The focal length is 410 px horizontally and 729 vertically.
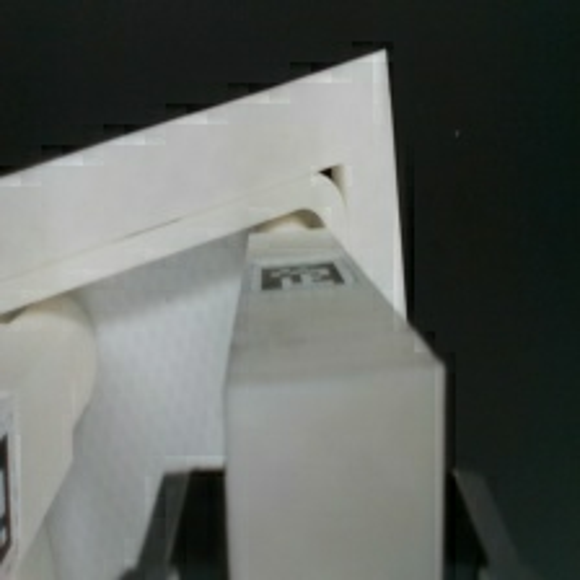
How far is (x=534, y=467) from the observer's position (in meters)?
0.218

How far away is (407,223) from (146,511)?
147 mm

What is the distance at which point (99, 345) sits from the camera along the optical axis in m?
0.185

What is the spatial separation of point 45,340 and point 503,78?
20.4 cm

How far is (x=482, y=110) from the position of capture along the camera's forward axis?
0.192 meters

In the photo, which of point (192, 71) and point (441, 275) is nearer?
point (192, 71)

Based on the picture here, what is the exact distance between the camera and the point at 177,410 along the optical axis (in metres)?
0.192

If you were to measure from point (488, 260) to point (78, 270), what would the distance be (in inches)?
7.17

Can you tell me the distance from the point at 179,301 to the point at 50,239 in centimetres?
5.3

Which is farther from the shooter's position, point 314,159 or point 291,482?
point 314,159

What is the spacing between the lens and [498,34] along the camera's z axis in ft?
0.619

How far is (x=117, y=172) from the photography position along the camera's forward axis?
0.152 m

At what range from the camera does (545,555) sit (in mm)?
225

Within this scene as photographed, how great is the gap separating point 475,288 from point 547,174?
0.046 meters

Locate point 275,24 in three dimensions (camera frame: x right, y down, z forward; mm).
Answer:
(-8, -64, 178)

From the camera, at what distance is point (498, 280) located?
0.203m

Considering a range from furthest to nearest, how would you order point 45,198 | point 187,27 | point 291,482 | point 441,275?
point 441,275 > point 187,27 > point 45,198 > point 291,482

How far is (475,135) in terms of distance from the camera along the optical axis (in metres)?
0.193

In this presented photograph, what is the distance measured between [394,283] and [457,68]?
0.068 m

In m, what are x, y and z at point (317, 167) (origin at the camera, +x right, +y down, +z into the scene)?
(0.009, -0.026, 0.160)

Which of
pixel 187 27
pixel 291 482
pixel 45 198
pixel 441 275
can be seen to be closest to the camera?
pixel 291 482

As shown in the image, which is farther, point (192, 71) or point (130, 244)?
point (192, 71)

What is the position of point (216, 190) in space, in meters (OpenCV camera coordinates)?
(-0.030, -0.021, 0.157)
